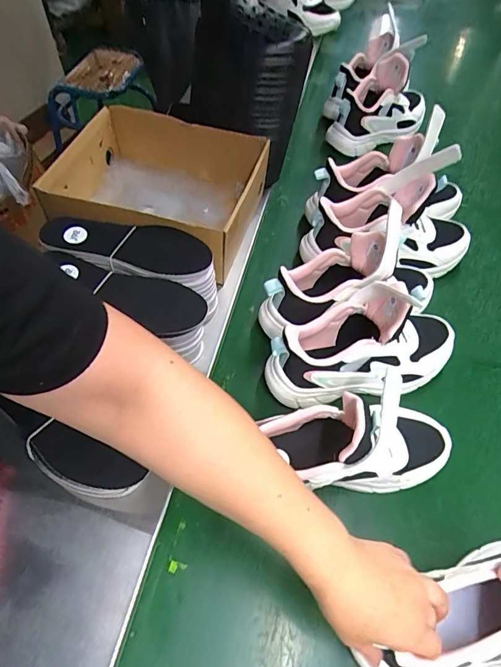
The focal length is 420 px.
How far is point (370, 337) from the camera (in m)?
0.454
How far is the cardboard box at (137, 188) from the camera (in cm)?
61.3
